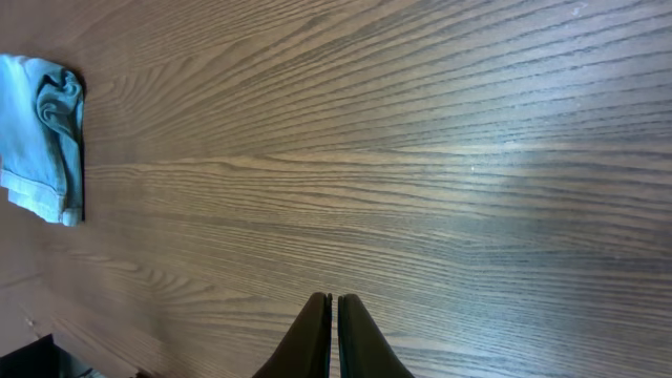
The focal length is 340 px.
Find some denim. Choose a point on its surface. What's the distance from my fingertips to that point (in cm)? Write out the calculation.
Where the fingertips would meet: pixel (332, 312), depth ≈ 9.5 cm
Denim: pixel (40, 88), depth ≈ 53.3 cm
Ahead = object depth - fingertip depth = 53.3 - 9.5 = 43.8 cm
Right of the fingertips ≈ -46.2 cm
Down from the fingertips ≈ -19.1 cm
Distance = √(ahead² + right² + down²) = √(43.8² + (-46.2)² + (-19.1)²) = 66.5 cm
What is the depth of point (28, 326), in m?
0.908
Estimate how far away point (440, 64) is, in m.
0.251
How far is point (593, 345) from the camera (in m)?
0.227
